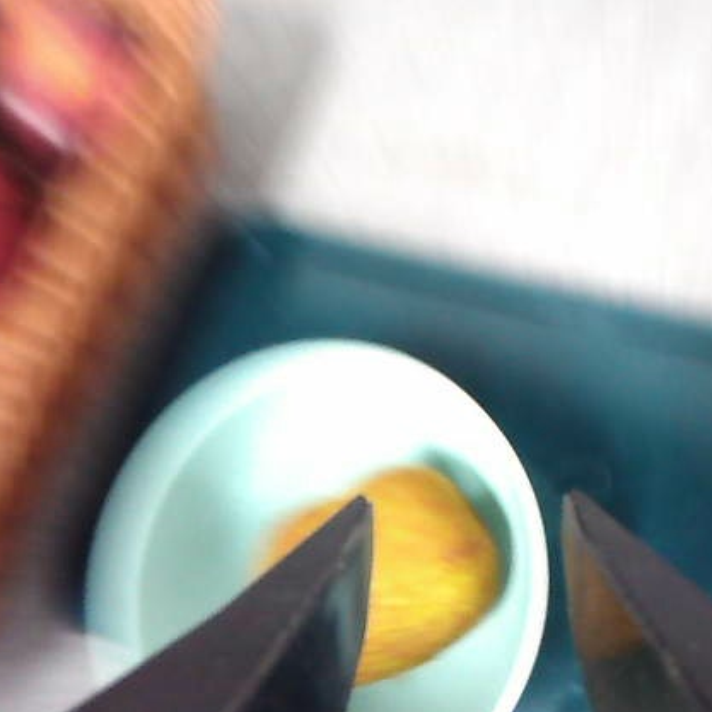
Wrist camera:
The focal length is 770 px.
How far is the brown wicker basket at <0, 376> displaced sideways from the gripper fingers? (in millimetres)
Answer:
Left 142 mm
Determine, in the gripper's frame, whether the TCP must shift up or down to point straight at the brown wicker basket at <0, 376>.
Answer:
Down
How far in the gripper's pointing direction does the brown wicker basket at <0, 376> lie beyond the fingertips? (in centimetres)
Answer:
11.2 cm
